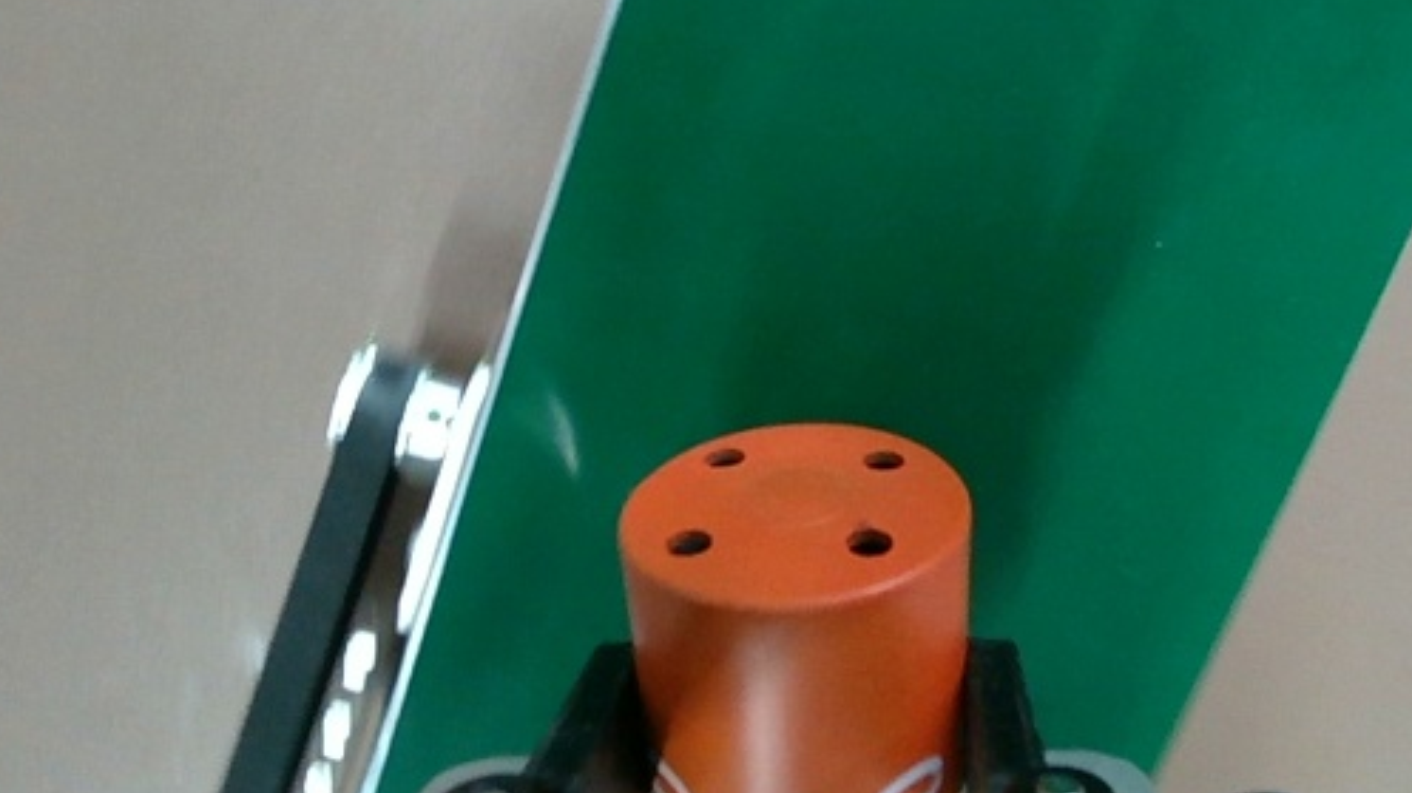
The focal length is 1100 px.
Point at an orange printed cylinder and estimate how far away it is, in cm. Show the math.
Location: (788, 683)
Endpoints: (640, 689), (964, 689)
Span in the image = 964 - 640 = 324 px
True span: about 4.1 cm
Depth = focal length * true span / span in the image = 1100 * 4.1 / 324 = 13.9 cm
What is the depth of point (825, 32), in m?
0.178
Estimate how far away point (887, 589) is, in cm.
12.8
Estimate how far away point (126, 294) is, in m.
0.235
